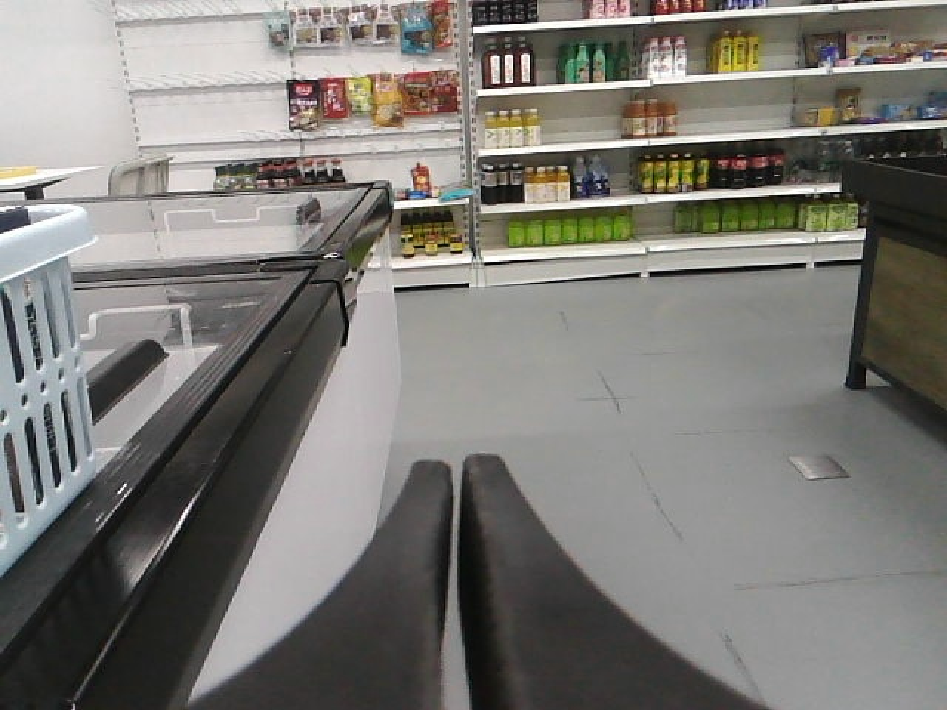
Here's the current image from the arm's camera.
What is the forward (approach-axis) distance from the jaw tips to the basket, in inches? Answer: 8.7 inches.
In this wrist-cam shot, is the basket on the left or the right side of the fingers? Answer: Left.
